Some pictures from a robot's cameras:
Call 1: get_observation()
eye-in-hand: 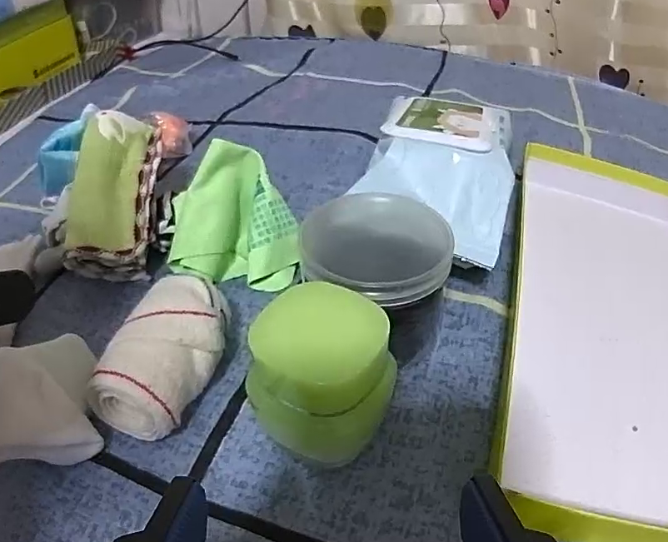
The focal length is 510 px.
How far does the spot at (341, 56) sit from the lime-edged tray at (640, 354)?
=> 51.4 centimetres
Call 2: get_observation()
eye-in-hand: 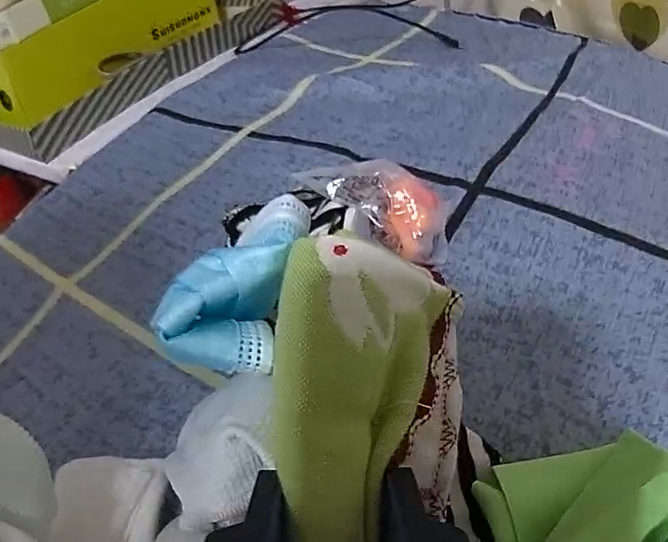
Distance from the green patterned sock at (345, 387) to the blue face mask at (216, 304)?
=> 4.1 centimetres
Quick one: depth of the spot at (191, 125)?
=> 36.1 centimetres
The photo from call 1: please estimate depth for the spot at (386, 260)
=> 22.0 centimetres
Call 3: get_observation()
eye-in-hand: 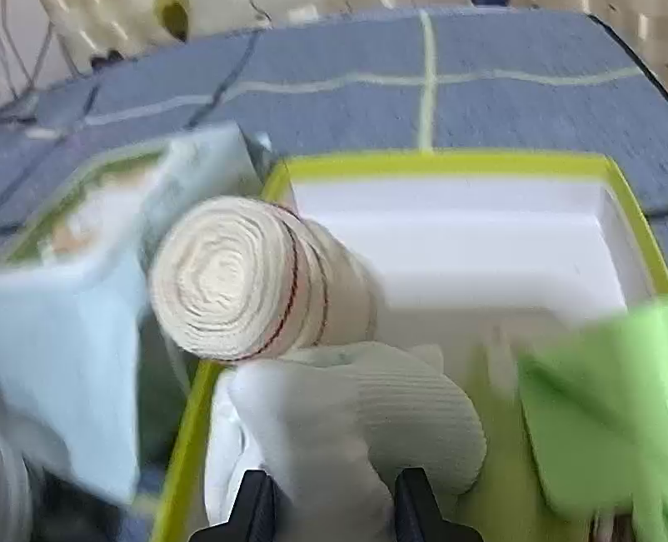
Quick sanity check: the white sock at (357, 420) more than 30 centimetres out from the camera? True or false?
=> False
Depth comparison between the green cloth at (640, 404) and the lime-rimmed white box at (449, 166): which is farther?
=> The lime-rimmed white box
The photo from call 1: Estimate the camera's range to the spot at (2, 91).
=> 58.5 centimetres
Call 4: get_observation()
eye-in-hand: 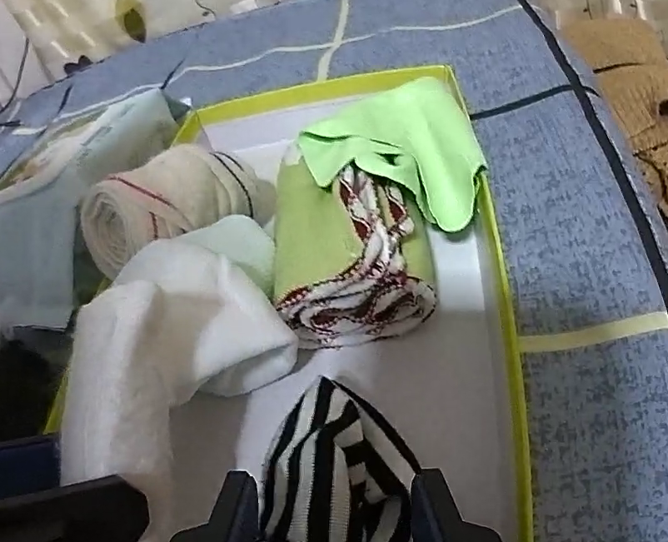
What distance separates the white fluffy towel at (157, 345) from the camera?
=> 13.8 centimetres
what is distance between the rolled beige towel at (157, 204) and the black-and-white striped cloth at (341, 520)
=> 13.1 centimetres
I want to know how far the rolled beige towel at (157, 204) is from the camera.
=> 18.4 centimetres
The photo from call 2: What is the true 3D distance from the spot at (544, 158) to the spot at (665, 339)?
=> 13.7 centimetres
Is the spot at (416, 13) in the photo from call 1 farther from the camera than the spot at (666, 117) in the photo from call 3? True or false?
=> True
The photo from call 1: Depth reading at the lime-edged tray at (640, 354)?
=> 24.5 centimetres
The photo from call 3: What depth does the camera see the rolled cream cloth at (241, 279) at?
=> 12.6 centimetres
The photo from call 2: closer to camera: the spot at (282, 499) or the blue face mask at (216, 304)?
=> The spot at (282, 499)
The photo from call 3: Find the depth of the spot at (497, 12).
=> 43.7 centimetres
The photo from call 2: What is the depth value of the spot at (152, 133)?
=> 36.0 centimetres
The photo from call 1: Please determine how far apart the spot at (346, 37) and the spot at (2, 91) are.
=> 49.9 centimetres
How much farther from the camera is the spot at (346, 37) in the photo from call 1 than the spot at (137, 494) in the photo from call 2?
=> 55.7 centimetres
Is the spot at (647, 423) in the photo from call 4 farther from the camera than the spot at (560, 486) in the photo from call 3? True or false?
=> True
